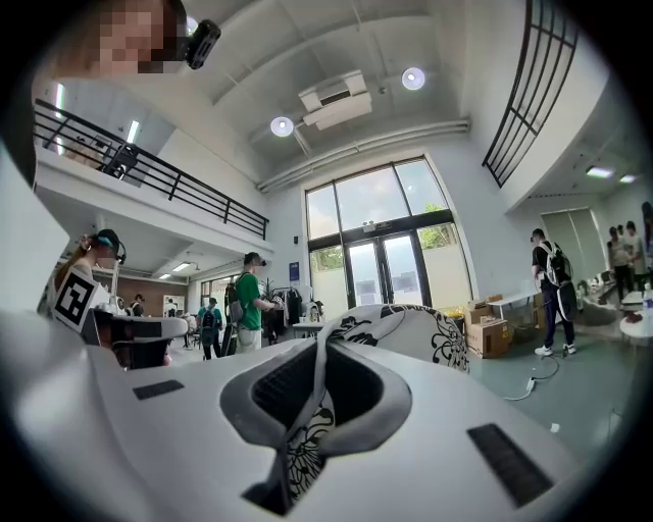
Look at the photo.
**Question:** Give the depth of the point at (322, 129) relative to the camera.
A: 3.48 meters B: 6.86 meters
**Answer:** A

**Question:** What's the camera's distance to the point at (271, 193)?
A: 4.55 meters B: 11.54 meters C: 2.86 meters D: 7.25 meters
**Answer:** A

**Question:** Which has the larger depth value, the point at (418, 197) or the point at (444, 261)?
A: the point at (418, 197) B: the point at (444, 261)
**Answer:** A

